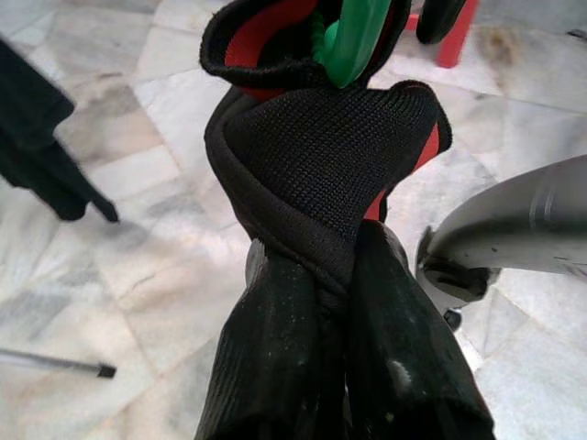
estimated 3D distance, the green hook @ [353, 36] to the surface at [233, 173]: 1.4 inches
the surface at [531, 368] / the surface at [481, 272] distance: 20.5 inches
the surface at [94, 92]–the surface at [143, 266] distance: 21.7 inches
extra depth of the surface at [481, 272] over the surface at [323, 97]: 13.0 inches
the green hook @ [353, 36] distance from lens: 2.6 inches
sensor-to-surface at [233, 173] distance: 3.1 inches
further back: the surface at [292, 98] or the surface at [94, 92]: the surface at [94, 92]
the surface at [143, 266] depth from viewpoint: 33.8 inches
